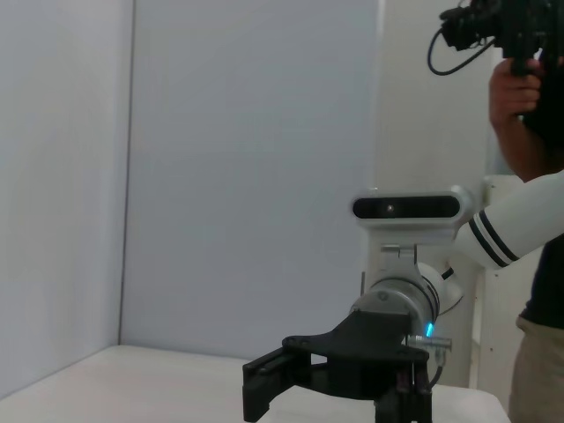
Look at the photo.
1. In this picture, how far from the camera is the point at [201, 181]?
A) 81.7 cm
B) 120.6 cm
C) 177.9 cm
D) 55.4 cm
A
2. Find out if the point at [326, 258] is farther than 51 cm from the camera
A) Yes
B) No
A
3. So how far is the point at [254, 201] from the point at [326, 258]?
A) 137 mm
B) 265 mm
A
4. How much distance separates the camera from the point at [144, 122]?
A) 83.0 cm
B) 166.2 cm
A
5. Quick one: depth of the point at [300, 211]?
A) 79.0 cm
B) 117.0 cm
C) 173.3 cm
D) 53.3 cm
A
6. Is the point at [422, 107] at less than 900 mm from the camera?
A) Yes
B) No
B
